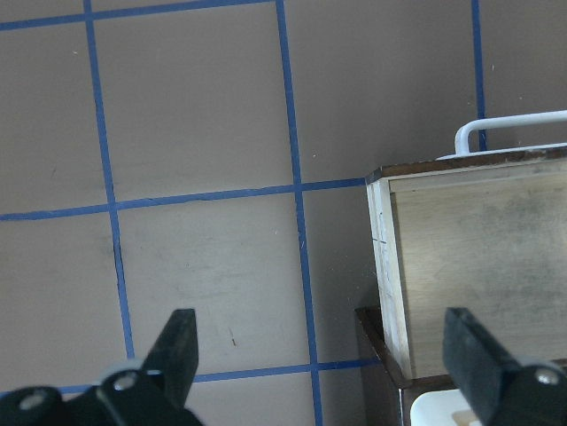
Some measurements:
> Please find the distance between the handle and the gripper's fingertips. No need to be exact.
11 inches
